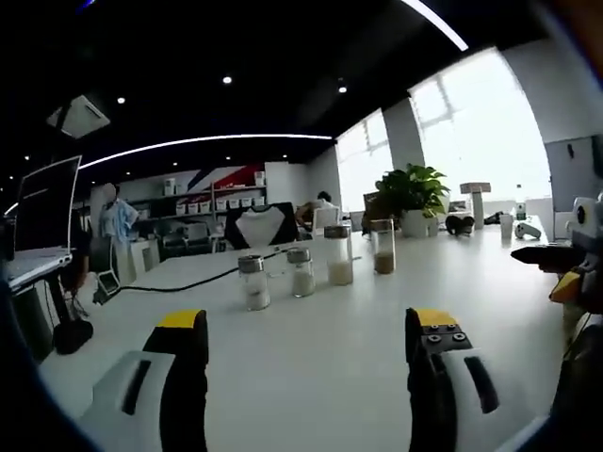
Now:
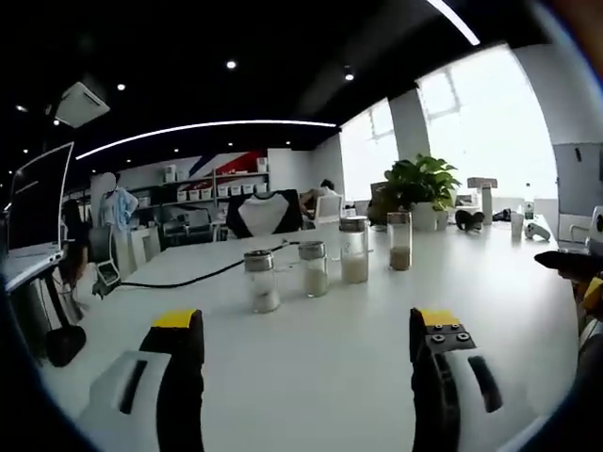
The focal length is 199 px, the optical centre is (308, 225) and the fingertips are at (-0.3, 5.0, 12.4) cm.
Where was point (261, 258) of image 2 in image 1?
[252, 261]
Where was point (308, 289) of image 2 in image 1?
[296, 290]
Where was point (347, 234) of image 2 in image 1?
[332, 240]
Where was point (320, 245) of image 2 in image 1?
[306, 250]
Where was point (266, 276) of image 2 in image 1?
[257, 277]
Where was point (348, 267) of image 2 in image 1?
[334, 271]
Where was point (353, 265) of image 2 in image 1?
[339, 268]
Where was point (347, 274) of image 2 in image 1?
[333, 277]
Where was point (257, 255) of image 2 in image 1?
[249, 259]
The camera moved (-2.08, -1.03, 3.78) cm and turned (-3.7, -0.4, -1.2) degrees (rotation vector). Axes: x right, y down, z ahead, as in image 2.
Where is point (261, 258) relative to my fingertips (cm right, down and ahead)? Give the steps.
Match in image 1: (252, 261)
Lens distortion: small
Corrected for the turn = (252, 261) rotated by (3.7, 0.4, 1.2) degrees = (253, 247)
Parallax in y = 247 − 258 = -11 px
Pixels from centre = 247 − 225 = 22 px
Depth = (focal length × move down − pixels from centre × move ahead) ÷ parallax = (199 × (-1.03) − 22 × 3.78) ÷ (-11) = (-204.97 − 83.16) ÷ (-11) = -288.13 ÷ (-11) = 26.2 cm
Right of the camera ≈ -6.4 cm
Down from the camera ≈ 4.5 cm
From the fingertips = (right, down, depth) − fingertips = (-6.4, 4.5, 26.2) − (-0.3, 5.0, 12.4) = (-6.1, -0.5, 13.8) cm
Between the fingers? no
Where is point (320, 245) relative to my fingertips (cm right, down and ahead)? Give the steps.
Match in image 1: (306, 250)
Lens distortion: small
Corrected for the turn = (306, 250) rotated by (3.7, 0.4, 1.2) degrees = (307, 237)
Parallax in x = 307 − 320 = -13 px
Pixels from centre = 307 − 308 = -1 px
Depth = (focal length × move right − pixels from centre × move ahead) ÷ parallax = (199 × (-2.08) − (-1) × 3.78) ÷ (-13) = (-413.92 − (-3.78)) ÷ (-13) = -410.14 ÷ (-13) = 31.5 cm
Right of the camera = (x − centre x) × depth ÷ focal length = (320 − 308) × 31.5 ÷ 199 = 1.9 cm
Down from the camera = (y − centre y) × depth ÷ focal length = (245 − 225) × 31.5 ÷ 199 = 3.2 cm
From the fingertips = (right, down, depth) − fingertips = (1.9, 3.2, 31.5) − (-0.3, 5.0, 12.4) = (2.2, -1.8, 19.1) cm
Between the fingers? no
